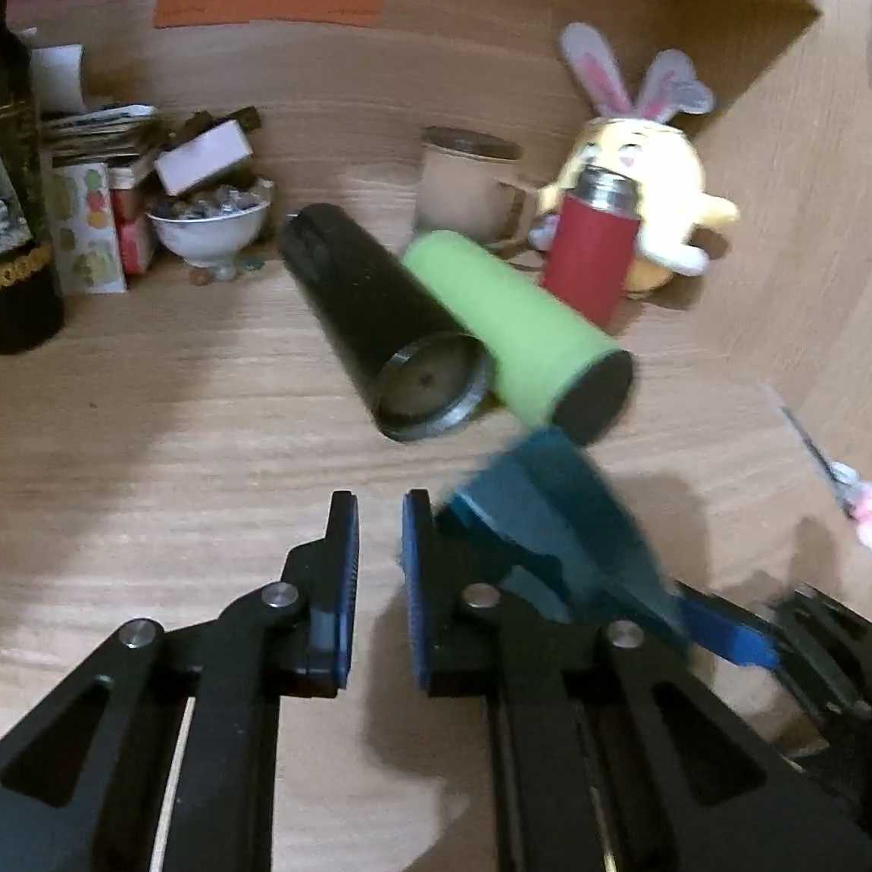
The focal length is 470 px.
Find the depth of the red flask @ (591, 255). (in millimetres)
265
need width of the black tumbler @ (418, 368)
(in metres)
0.054
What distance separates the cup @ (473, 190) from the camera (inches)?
14.2
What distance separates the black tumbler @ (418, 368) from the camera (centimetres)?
21.3
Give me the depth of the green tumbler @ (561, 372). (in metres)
0.199
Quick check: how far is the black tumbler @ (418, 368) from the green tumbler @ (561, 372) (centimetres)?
6.6
